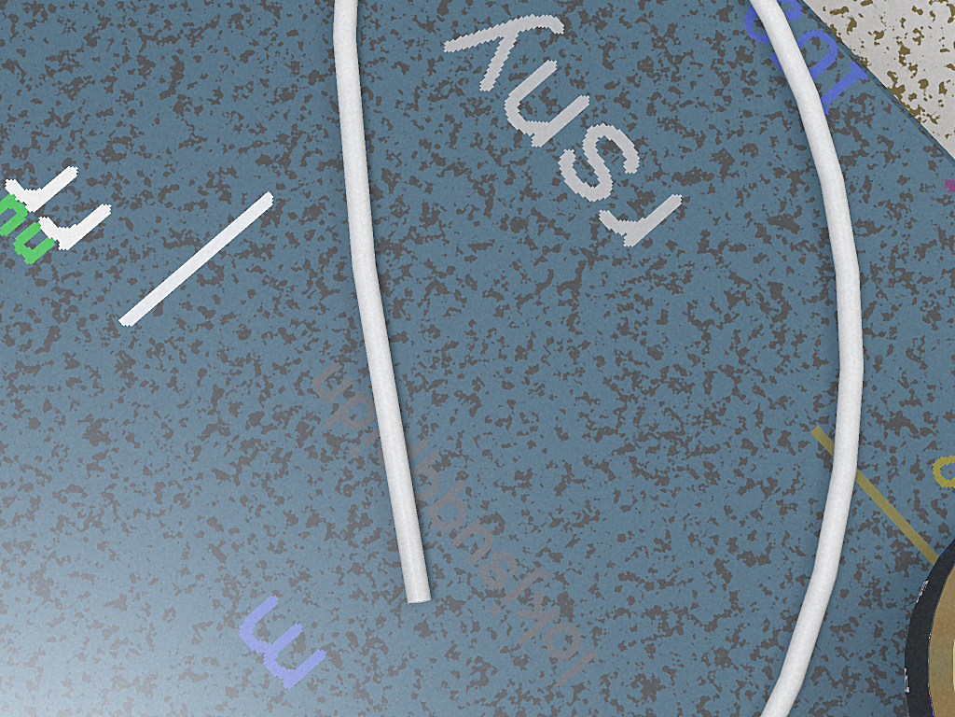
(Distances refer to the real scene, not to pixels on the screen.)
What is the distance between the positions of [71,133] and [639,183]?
0.419 ft

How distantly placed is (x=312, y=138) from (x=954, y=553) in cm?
16.7

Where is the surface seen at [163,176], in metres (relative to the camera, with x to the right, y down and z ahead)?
(-0.070, -0.041, 0.508)

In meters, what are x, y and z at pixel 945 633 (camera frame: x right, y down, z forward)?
(0.094, 0.055, 0.458)

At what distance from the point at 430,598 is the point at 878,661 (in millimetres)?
98

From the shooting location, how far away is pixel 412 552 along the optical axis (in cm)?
48.9

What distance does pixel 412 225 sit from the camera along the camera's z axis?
0.506 meters

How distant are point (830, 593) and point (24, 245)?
19.3 cm

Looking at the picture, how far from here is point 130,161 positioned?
1.667 feet

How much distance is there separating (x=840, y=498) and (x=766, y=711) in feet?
0.160

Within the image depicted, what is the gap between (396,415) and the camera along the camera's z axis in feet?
1.622

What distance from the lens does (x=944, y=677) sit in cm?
45.7

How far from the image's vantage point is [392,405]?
49.4cm

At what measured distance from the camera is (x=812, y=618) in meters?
0.487

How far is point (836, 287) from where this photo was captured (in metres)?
0.504

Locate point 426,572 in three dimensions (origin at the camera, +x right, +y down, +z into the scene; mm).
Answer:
(-11, 46, 491)

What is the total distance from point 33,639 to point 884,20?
1.069 m

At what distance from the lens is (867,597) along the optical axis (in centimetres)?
49.3
